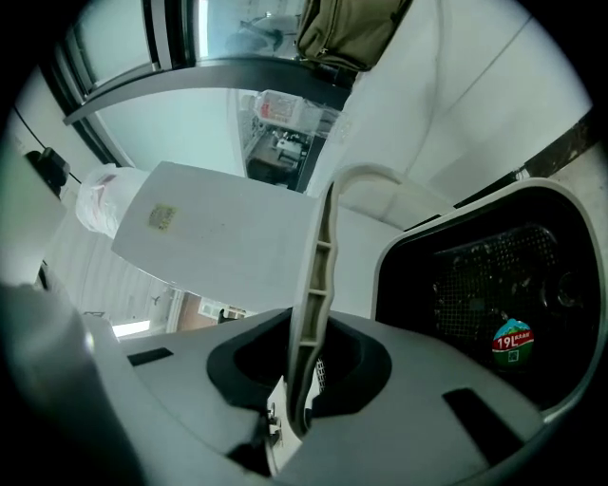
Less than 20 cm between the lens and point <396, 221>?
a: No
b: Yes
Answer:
a
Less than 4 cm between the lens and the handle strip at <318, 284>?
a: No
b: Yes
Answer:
a
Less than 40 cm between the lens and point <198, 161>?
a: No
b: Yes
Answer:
a
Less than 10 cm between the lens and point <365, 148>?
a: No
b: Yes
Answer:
a
